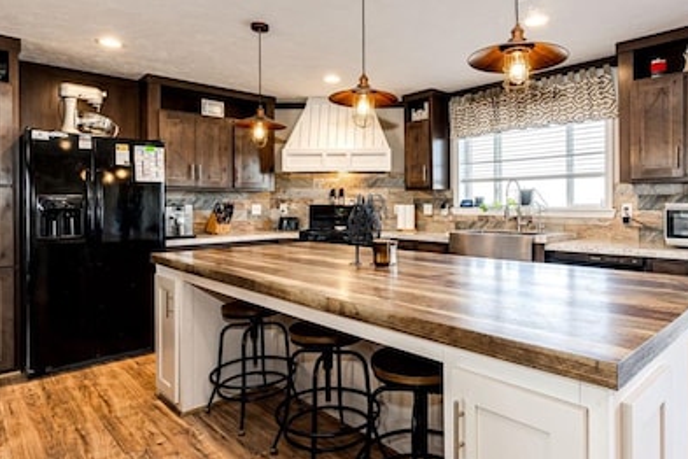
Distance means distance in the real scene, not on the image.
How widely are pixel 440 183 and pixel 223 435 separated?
3380 millimetres

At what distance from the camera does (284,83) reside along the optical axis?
4.89 meters

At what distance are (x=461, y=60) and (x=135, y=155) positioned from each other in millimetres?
2823

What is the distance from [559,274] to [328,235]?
3470 millimetres

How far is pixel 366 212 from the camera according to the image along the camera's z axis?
246 cm

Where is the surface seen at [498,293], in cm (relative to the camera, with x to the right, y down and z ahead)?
(53, 22, 166)

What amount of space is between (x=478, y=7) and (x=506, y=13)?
21cm

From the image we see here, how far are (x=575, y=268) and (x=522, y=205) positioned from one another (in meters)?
2.40

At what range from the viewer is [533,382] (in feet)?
3.74

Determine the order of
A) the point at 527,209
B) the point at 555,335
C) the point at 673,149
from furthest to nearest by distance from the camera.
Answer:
the point at 527,209 > the point at 673,149 > the point at 555,335

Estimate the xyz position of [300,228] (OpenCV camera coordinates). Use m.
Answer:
(-0.50, -0.03, 5.89)

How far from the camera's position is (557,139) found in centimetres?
439

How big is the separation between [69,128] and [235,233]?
195cm

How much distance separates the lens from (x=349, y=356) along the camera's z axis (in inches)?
107

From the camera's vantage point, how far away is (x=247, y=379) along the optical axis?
3270 mm

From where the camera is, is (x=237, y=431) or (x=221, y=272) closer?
(x=221, y=272)

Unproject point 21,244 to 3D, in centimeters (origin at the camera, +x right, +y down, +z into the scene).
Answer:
(-236, 10, 381)

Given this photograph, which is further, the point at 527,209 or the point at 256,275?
the point at 527,209

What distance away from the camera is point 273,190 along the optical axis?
19.0ft

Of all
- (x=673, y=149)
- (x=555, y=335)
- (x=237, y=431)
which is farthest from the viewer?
(x=673, y=149)

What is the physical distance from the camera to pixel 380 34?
11.2 ft

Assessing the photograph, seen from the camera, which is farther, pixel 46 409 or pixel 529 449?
pixel 46 409

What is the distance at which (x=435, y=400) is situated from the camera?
2197mm
